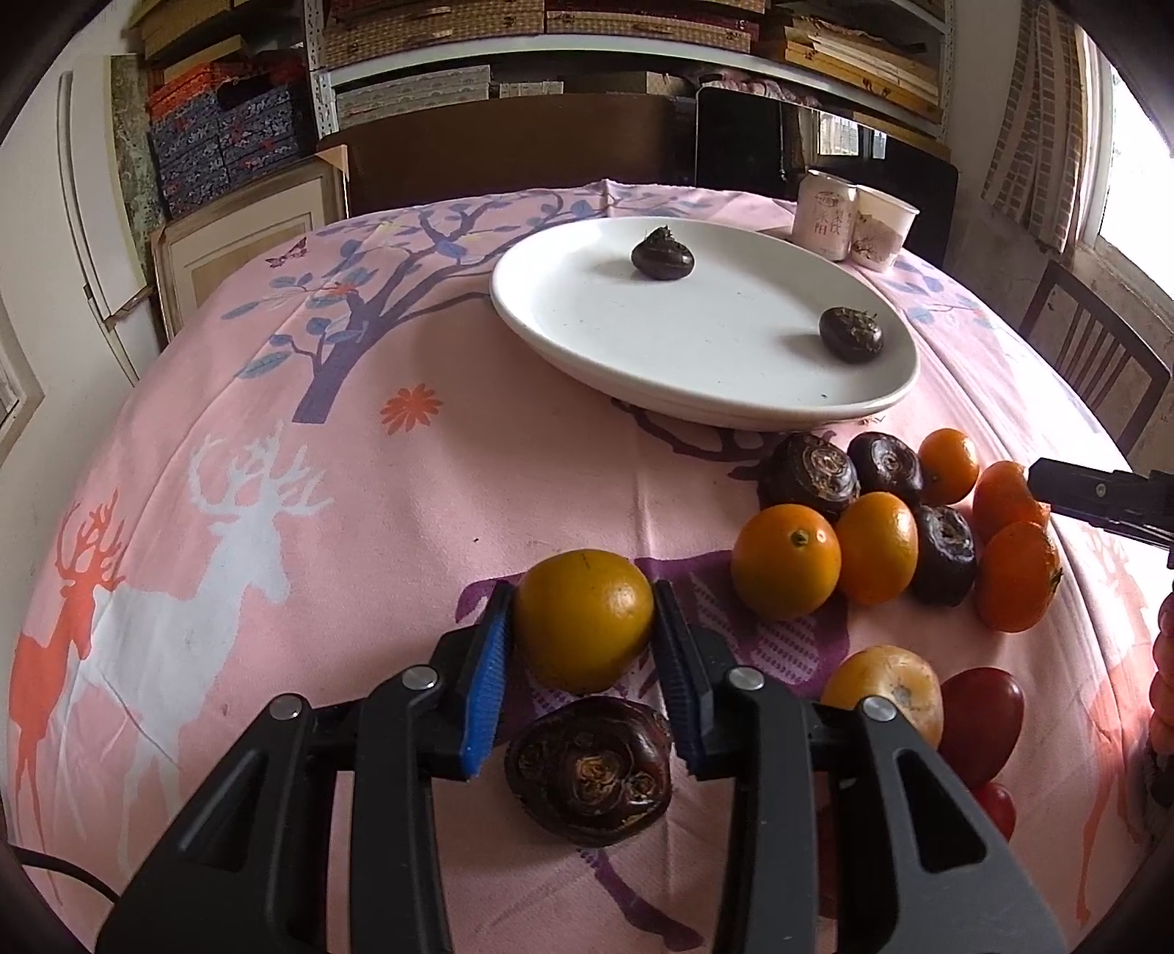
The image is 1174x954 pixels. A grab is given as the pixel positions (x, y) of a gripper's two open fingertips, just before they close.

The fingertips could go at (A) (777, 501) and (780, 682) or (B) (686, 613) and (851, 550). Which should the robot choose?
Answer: A

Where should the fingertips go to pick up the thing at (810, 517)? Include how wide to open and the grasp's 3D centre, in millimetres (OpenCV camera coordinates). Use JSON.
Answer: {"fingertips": [[773, 499], [773, 683]], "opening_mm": 71, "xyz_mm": [65, 33, 138]}

